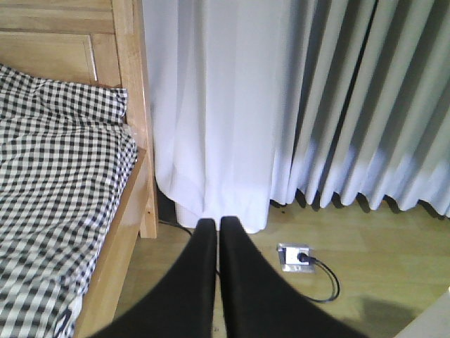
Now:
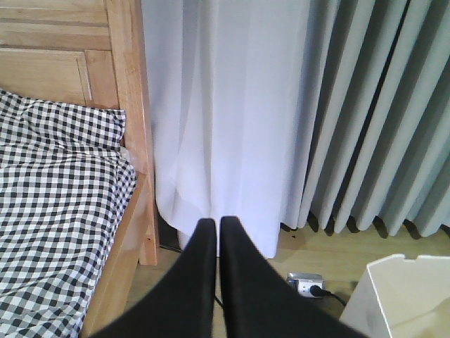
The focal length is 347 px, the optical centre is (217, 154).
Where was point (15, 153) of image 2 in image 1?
[31, 125]
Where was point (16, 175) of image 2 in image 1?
[33, 142]
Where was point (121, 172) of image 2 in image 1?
[124, 144]
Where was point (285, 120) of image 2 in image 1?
[272, 98]
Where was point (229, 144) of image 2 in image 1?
[222, 121]
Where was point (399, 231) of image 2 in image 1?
[380, 206]
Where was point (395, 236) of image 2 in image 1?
[376, 211]
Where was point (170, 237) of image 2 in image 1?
[168, 212]
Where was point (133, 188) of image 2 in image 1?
[135, 160]
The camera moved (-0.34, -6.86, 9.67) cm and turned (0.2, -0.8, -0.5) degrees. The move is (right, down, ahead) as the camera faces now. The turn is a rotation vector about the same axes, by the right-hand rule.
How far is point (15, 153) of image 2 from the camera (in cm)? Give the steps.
In image 1: (31, 125)
Lens distortion: small
Corrected for the turn = (31, 125) rotated by (-0.2, 0.8, 0.5) degrees = (37, 125)
Parallax in y = 125 - 153 = -28 px
Pixels from centre = 125 - 154 = -29 px
Depth = (focal length * move down - pixels from centre * move ahead) / parallax = (347 * (-6.86) - (-29) * 9.67) / (-28) = (-2380.42 - (-280.43)) / (-28) = -2099.99 / (-28) = 75.0 cm
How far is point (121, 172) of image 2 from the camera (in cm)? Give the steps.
In image 1: (124, 144)
Lens distortion: small
Corrected for the turn = (124, 144) rotated by (-0.2, 0.8, 0.5) degrees = (129, 144)
Parallax in y = 144 - 172 = -28 px
Pixels from centre = 144 - 154 = -10 px
Depth = (focal length * move down - pixels from centre * move ahead) / parallax = (347 * (-6.86) - (-10) * 9.67) / (-28) = (-2380.42 - (-96.7)) / (-28) = -2283.72 / (-28) = 81.6 cm
